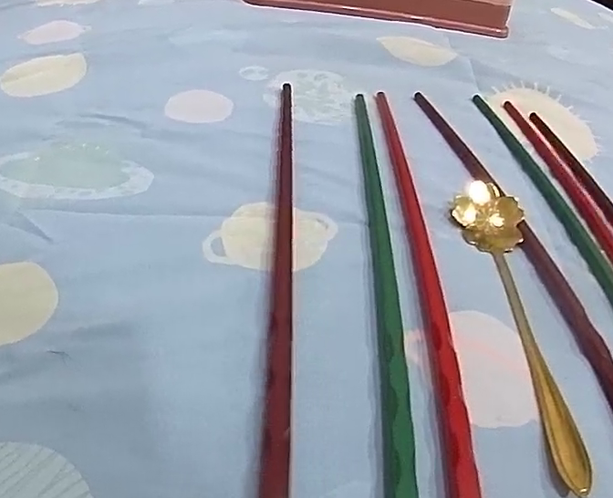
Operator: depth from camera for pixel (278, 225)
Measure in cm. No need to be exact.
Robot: about 19 cm
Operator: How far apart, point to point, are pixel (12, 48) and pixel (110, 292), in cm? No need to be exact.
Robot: about 21 cm
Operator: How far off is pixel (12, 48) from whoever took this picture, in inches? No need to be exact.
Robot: about 11 in
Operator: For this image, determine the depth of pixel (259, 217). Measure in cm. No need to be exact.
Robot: about 19 cm
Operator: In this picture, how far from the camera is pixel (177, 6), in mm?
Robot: about 333 mm
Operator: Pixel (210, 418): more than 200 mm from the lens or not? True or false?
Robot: false
